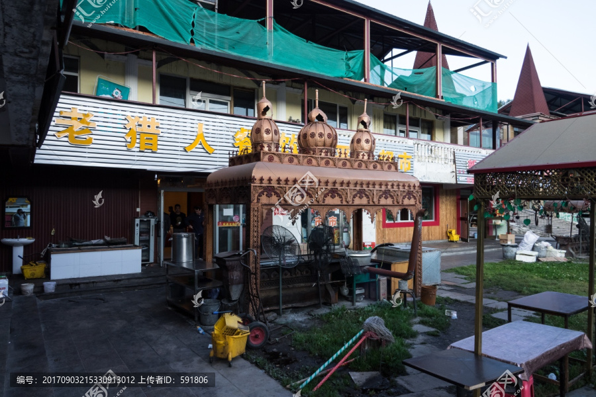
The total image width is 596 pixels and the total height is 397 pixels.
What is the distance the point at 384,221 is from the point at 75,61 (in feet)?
45.2

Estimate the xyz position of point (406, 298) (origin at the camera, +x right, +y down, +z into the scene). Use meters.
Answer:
(2.67, 2.45, 9.32)

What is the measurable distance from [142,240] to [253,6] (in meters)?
10.3

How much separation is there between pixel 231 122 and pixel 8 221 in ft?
22.9

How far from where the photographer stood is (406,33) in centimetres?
1686

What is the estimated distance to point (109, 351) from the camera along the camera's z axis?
19.8 feet

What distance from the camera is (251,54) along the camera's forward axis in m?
12.5

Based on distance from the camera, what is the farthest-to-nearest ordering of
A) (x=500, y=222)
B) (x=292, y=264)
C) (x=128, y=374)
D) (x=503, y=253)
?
(x=500, y=222), (x=503, y=253), (x=292, y=264), (x=128, y=374)

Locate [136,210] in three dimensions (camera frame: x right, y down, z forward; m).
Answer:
(-5.33, 0.41, 12.55)

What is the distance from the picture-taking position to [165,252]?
14.8 m

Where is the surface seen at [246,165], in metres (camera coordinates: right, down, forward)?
(-1.12, -0.72, 8.19)

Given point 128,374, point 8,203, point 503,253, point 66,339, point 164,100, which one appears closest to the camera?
point 128,374

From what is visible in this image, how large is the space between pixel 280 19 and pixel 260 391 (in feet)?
52.6

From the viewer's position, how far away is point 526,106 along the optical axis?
87.5 feet

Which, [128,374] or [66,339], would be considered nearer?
[128,374]

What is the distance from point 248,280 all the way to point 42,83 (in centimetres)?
461

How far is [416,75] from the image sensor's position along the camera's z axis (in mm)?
17219

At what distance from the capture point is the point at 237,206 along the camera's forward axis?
1386 centimetres

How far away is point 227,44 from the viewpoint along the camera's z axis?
1213 cm

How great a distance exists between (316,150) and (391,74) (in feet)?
30.2

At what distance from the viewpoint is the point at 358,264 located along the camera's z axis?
9047 mm

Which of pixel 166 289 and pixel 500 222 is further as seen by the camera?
pixel 500 222

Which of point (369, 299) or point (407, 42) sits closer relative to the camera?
point (369, 299)
